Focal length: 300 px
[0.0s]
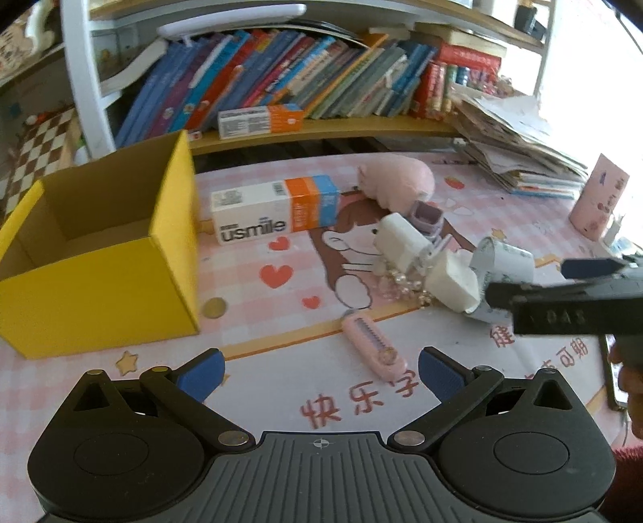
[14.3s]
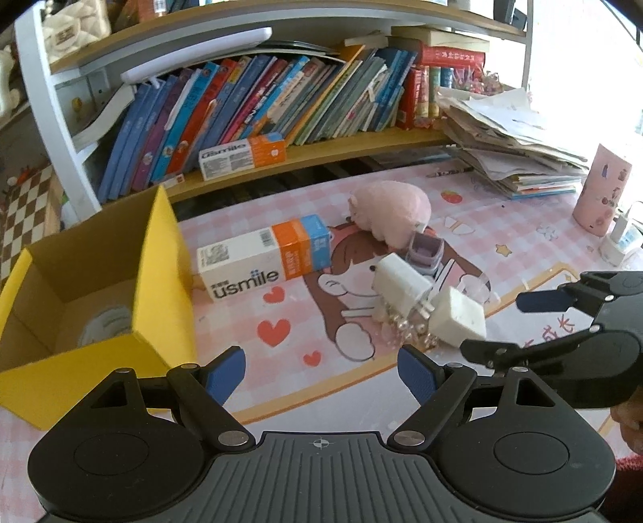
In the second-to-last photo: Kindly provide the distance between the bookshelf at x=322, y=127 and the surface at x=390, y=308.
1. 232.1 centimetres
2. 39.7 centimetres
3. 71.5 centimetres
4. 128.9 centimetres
2.

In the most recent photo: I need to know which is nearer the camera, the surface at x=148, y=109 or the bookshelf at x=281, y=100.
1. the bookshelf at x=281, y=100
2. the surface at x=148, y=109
2.

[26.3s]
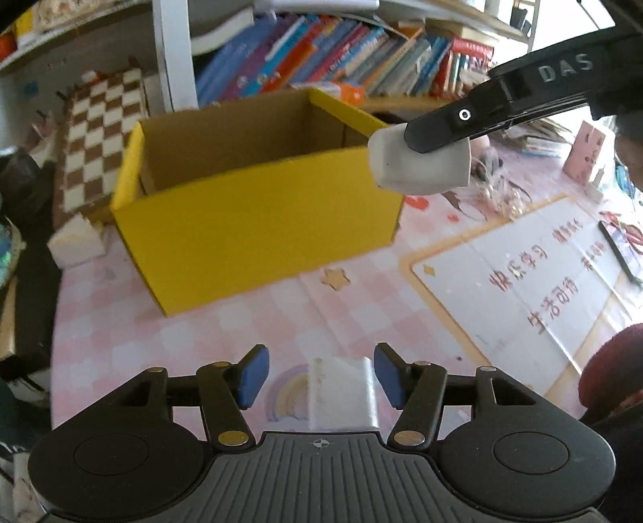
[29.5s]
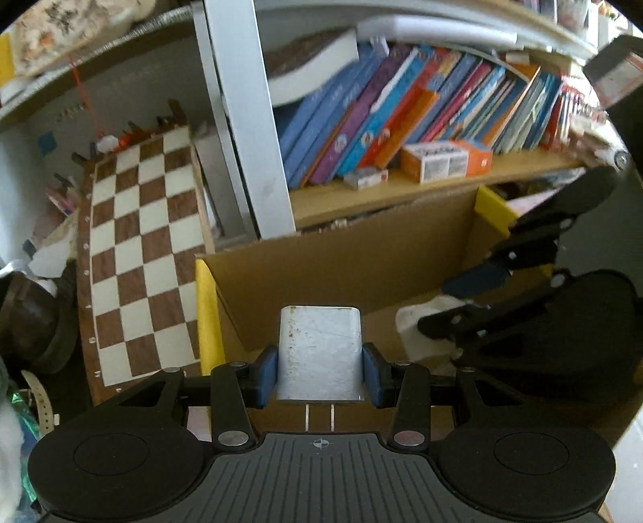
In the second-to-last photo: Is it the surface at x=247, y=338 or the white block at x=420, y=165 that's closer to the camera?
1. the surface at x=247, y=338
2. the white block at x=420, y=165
2.

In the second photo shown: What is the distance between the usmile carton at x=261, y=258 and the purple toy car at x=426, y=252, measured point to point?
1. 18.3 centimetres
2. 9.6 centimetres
1.

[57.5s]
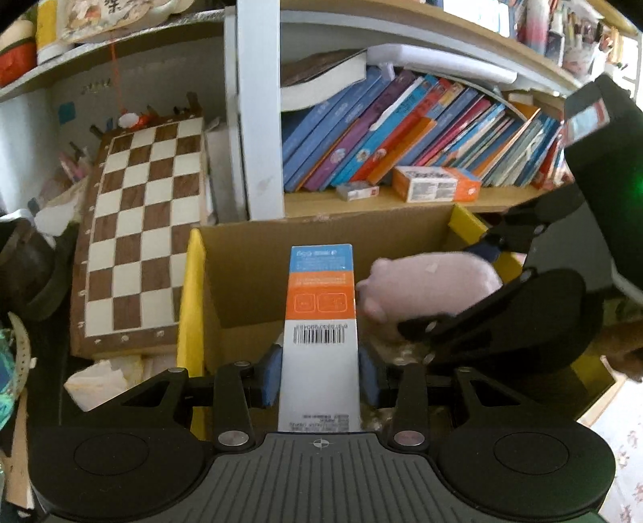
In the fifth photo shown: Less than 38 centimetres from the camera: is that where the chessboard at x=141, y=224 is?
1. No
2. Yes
2.

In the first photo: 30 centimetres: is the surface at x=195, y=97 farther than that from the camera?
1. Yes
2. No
1.

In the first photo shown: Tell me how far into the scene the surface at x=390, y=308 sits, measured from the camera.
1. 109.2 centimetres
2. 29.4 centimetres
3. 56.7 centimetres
2.

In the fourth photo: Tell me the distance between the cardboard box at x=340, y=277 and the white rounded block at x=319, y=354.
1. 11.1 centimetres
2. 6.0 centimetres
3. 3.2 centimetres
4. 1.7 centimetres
1.

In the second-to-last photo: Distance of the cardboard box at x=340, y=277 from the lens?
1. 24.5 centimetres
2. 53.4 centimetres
1.

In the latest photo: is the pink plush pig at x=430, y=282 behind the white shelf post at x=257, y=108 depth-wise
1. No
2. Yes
1.

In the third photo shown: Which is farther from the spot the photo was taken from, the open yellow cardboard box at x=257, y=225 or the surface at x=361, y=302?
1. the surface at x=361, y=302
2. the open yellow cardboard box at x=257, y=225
1.

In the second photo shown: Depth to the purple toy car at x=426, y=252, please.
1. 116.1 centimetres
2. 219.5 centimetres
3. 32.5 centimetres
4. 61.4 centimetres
3.

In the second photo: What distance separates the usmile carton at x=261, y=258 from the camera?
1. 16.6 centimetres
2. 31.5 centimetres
2.

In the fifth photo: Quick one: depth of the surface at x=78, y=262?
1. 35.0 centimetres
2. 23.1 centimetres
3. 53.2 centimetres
2.

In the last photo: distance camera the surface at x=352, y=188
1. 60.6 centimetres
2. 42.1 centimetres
2.

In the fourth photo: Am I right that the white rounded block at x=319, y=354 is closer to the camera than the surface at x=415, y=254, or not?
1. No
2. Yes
2.

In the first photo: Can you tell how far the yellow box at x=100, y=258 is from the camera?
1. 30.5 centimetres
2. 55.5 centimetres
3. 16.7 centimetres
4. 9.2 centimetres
3.

